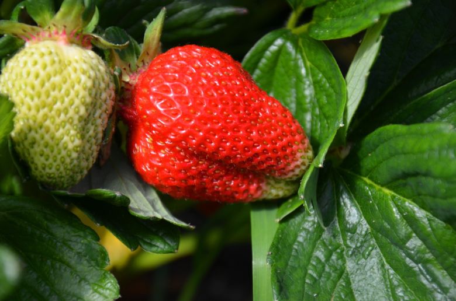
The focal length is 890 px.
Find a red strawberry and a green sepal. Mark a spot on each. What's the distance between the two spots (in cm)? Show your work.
Red strawberry: pixel (212, 131), depth ≈ 20.6 cm
Green sepal: pixel (152, 39), depth ≈ 21.4 cm
Gap across the image ≈ 2.7 cm
Depth gap = 21.4 - 20.6 = 0.8 cm
Total distance = √(gap across the image² + depth gap²) = √(2.7² + 0.8²) = 2.8 cm
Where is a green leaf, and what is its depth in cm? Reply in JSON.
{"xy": [302, 88], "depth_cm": 22.5}
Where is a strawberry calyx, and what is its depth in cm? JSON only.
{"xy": [144, 52], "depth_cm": 21.5}
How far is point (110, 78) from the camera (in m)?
0.206
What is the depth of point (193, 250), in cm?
29.3
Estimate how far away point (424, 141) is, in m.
0.195
